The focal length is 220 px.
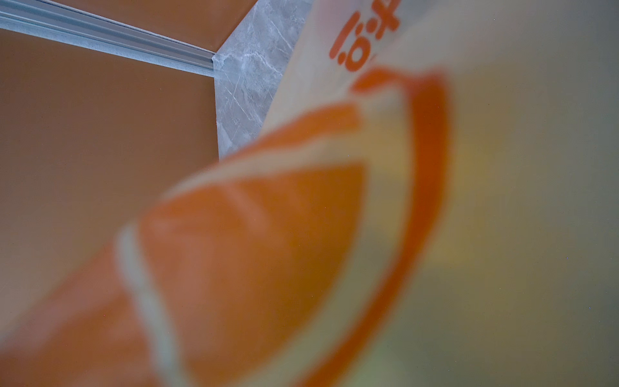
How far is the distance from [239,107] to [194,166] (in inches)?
8.62

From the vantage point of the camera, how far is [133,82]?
0.459m

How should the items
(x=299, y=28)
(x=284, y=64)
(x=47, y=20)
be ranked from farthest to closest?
(x=47, y=20) > (x=284, y=64) > (x=299, y=28)

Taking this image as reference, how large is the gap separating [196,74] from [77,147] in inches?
11.09

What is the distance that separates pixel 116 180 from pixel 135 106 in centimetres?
14.9

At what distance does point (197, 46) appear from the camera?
0.499 meters

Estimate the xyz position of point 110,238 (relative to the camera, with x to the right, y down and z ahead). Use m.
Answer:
(-0.390, 0.098, 0.442)

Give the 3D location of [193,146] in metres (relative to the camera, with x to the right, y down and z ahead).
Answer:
(-0.268, -0.095, 0.536)

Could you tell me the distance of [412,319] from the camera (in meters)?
0.065

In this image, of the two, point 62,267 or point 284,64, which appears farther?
point 62,267

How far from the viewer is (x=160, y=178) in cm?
49.3

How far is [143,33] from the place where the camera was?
1.436 ft

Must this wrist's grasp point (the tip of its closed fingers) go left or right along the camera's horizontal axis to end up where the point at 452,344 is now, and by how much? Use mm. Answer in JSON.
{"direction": "right", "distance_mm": 42}

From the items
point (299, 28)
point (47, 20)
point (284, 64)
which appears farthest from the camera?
point (47, 20)

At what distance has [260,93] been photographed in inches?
13.70

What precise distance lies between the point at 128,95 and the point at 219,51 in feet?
0.685

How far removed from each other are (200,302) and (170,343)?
0.053ft

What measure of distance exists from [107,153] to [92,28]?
0.212 m

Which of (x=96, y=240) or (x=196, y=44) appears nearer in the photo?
(x=96, y=240)

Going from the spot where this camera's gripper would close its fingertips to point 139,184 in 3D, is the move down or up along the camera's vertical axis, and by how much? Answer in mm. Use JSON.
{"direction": "up", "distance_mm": 56}

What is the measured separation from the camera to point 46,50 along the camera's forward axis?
38.1 cm

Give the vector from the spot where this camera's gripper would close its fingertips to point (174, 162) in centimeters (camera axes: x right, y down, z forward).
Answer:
(-29.8, -10.7, 41.7)

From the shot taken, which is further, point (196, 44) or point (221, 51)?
point (196, 44)

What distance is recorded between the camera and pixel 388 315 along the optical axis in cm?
6.9

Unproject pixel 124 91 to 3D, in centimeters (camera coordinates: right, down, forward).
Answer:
(-36.7, -18.6, 45.1)

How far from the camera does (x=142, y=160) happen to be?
472 millimetres

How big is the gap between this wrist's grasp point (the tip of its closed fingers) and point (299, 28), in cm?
29.1
